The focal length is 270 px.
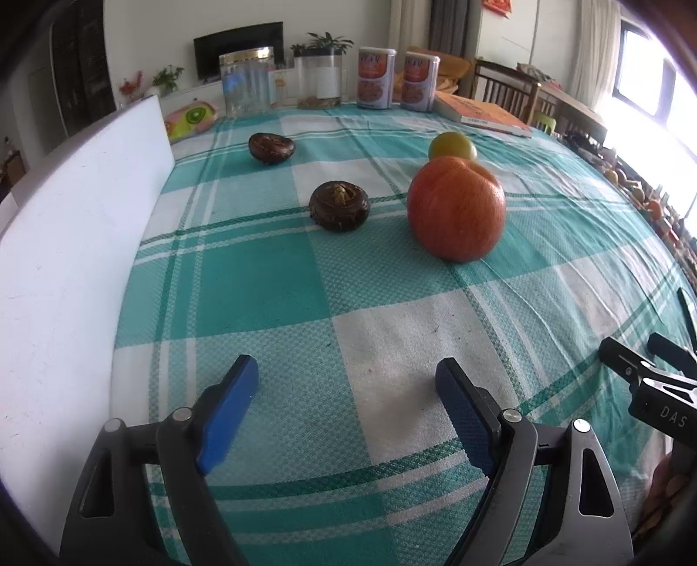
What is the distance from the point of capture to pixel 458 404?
86mm

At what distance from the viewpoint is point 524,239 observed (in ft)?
0.61

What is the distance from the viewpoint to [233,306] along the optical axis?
13.8 centimetres

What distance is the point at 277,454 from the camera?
94 millimetres

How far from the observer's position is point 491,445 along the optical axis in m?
0.06

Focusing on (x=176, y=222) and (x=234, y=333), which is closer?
(x=234, y=333)

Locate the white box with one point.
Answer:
(65, 261)

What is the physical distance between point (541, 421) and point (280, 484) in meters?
0.13

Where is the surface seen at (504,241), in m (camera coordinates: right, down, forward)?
(0.123, -0.036, 0.180)

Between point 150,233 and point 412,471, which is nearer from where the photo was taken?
point 412,471

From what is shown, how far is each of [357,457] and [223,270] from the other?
0.13 m

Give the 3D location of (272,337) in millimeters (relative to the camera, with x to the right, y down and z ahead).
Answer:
(-36, 24, 128)

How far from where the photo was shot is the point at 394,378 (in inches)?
4.56

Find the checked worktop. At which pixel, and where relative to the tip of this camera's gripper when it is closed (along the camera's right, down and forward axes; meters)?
(261, 283), offset (-0.048, -0.038, 0.018)

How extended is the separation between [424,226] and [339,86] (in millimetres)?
388

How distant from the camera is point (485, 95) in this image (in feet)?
5.12

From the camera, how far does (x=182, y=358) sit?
0.384 ft

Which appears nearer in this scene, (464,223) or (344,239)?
(464,223)

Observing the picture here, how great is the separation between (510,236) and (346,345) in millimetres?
161
